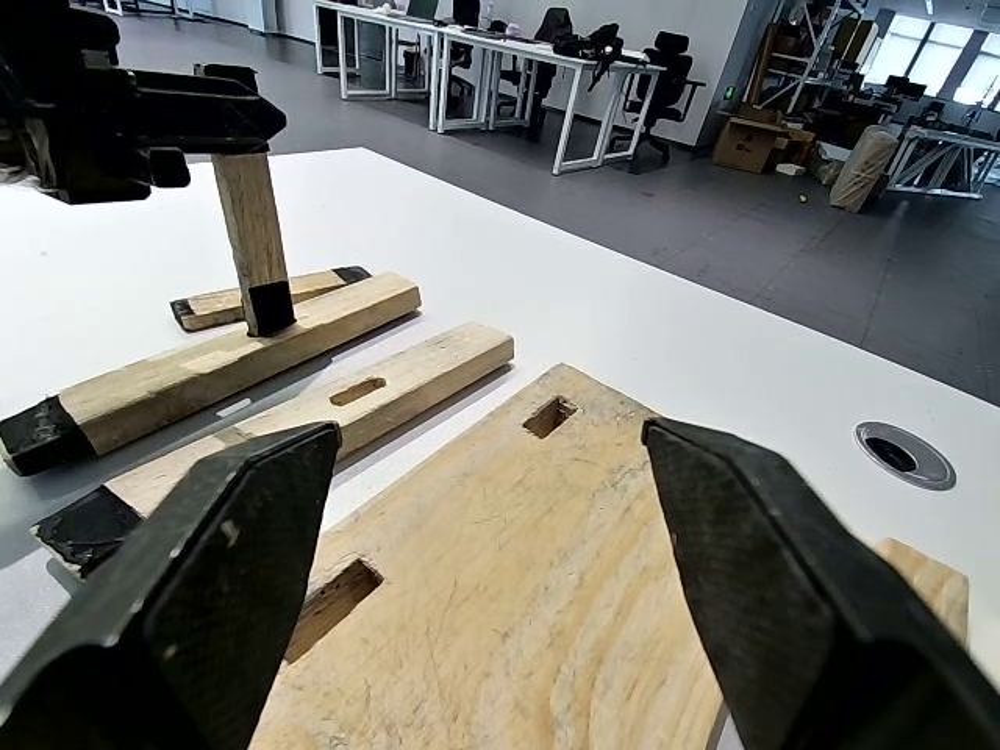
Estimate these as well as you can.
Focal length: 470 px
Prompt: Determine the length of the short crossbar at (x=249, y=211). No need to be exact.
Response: In the real world, the longest dimension of the short crossbar at (x=249, y=211) is about 4 in.

